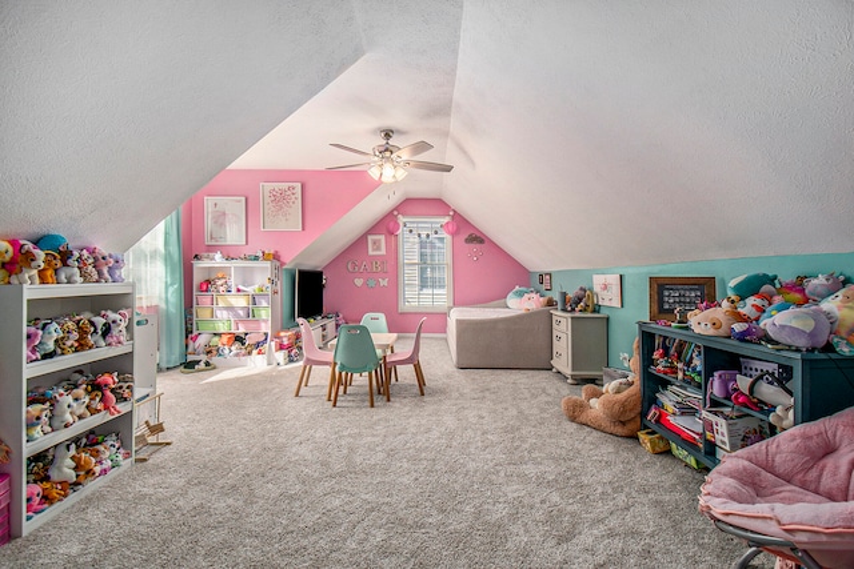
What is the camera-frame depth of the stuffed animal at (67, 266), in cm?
219.7
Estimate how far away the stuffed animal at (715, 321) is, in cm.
207.2
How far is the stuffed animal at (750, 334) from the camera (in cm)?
188.3
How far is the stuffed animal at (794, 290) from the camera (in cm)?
196.2
